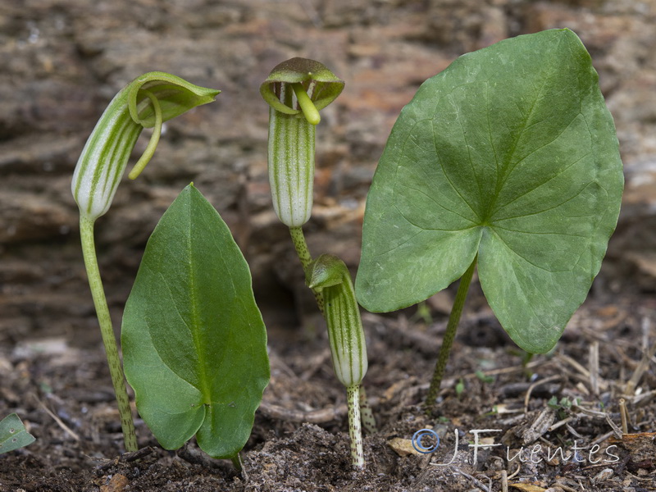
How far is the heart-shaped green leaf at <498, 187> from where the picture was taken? ~23.9 cm
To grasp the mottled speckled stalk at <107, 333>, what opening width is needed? ~0.3 cm
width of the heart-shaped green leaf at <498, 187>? ~6.2 cm
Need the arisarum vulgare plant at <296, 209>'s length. ~11.0 cm
